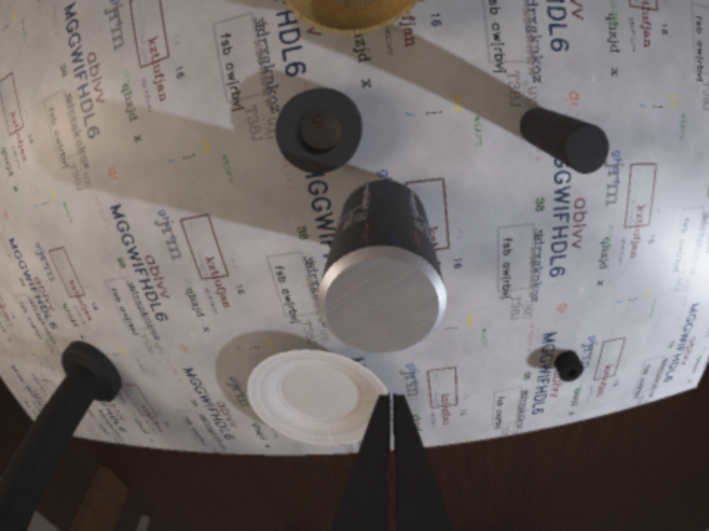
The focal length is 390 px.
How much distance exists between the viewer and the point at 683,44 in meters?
0.201

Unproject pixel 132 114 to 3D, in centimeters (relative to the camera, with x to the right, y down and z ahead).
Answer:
(-18.6, -12.2, 27.1)

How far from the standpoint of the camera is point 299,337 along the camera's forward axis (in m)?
0.364

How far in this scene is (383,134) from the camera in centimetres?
27.0

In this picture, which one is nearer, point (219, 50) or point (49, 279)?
point (219, 50)

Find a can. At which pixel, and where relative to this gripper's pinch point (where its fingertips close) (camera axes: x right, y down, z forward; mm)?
(381,272), offset (0, -47, 52)

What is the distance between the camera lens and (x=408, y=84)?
0.251 metres

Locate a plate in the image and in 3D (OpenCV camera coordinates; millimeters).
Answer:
(315,396), at (-43, 137, 397)

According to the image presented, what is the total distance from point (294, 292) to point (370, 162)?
0.132m

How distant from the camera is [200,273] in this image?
0.338 metres

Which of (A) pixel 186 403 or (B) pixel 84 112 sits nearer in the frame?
(B) pixel 84 112

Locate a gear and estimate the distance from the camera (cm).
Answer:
(569, 366), 33.7 cm

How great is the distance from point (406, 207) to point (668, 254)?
27.7 centimetres

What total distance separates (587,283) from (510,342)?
0.308 feet

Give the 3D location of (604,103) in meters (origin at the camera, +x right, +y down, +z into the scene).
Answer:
(0.190, -0.126, 0.239)

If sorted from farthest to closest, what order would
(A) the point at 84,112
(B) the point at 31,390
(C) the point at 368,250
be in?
(B) the point at 31,390
(A) the point at 84,112
(C) the point at 368,250

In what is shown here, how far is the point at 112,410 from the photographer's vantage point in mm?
463

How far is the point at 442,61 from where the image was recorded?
241mm

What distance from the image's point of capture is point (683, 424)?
134.2cm

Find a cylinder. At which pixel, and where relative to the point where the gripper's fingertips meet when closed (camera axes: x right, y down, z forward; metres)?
(566, 139), offset (0.101, -0.120, 0.051)

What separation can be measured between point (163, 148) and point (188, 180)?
35 mm
